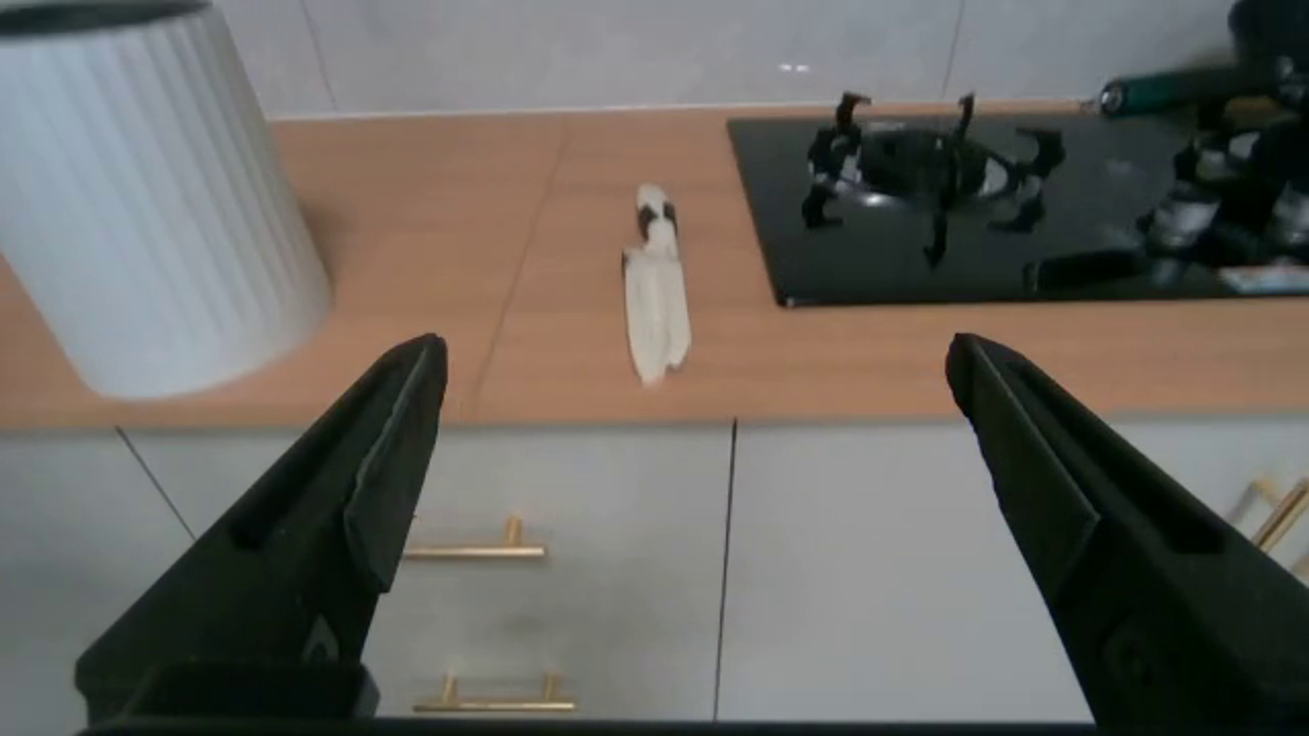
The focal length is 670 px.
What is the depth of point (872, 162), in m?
0.62
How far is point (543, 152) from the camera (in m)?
0.70
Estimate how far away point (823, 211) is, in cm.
56.8
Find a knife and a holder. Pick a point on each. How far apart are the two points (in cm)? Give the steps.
Knife: at (655, 303), depth ≈ 44.3 cm
Holder: at (150, 195), depth ≈ 34.4 cm
Offset across the image ≈ 26.9 cm
Depth offset = 44.3 - 34.4 = 9.9 cm
Straight-line distance = √(offset across the image² + depth offset²) = √(26.9² + 9.9²) = 28.7 cm
